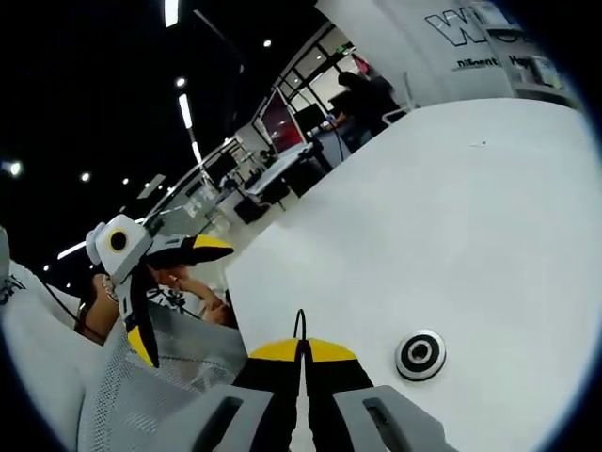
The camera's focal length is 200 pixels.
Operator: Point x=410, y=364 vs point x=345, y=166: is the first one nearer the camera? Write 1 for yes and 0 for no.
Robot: 1
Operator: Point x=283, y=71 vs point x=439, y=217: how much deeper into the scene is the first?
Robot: Around 268.0 centimetres
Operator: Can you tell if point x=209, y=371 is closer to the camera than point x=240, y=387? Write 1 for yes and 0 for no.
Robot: 0
